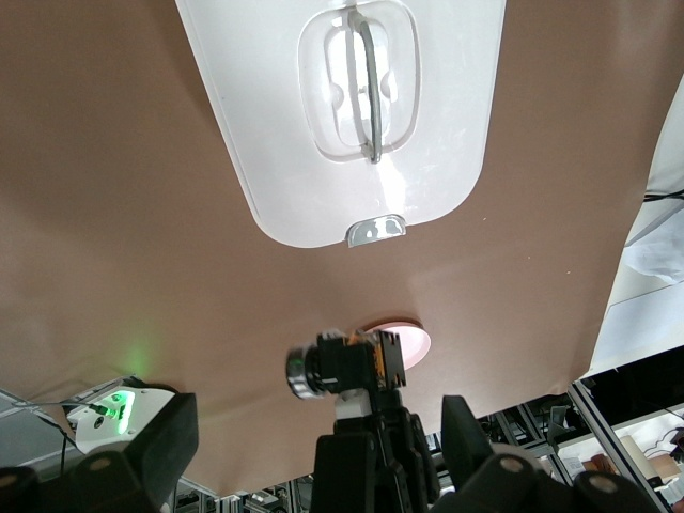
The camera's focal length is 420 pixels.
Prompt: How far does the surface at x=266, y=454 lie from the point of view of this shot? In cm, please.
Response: About 112.0 cm from the camera.

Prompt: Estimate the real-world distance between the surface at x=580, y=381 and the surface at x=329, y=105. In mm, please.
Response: My estimate is 1285 mm.

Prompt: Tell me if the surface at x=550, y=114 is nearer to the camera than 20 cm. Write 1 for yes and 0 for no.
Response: 0

